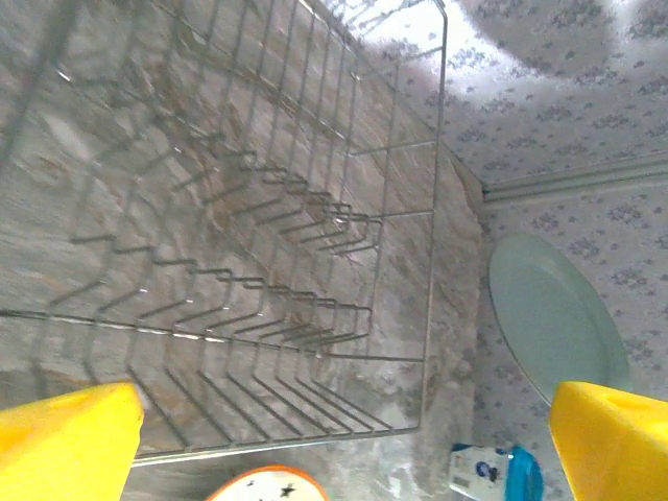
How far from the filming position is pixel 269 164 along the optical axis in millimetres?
393

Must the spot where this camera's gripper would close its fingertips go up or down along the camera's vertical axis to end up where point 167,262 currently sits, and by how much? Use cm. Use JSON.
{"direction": "up", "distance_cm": 2.7}

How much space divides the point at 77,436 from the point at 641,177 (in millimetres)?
858

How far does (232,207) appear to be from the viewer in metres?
0.356

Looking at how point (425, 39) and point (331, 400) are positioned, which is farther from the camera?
point (425, 39)

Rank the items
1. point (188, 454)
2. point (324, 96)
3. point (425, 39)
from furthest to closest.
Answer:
1. point (425, 39)
2. point (324, 96)
3. point (188, 454)

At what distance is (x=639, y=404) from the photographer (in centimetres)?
7.6

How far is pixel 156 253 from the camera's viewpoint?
0.301m

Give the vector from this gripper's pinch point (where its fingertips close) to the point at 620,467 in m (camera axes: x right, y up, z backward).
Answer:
(0.048, -0.003, 0.022)

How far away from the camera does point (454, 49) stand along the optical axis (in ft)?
1.717

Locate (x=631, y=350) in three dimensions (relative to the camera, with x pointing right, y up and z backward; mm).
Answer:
(469, -159, -649)

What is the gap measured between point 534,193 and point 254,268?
2.141 feet

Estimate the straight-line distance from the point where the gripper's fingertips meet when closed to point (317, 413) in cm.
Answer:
35.0

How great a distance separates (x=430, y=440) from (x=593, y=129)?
540 mm

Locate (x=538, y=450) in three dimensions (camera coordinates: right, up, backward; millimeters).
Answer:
(337, -337, -686)

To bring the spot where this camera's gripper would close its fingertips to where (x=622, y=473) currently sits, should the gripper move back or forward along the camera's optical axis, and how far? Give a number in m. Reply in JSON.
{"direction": "back", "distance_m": 0.023}

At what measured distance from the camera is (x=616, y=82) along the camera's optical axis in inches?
21.30

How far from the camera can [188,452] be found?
7.54 inches

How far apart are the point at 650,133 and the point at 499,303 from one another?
455mm

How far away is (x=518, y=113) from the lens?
62.7cm

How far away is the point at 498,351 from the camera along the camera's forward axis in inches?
30.65

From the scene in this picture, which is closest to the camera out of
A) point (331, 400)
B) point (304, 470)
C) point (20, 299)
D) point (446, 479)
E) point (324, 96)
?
point (20, 299)

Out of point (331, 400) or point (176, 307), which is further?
point (331, 400)

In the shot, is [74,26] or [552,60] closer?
[74,26]

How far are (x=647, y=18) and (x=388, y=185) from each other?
1.108 feet

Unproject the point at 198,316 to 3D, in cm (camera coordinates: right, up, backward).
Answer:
(-11.1, -5.2, -32.3)

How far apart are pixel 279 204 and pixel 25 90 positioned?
0.684 ft
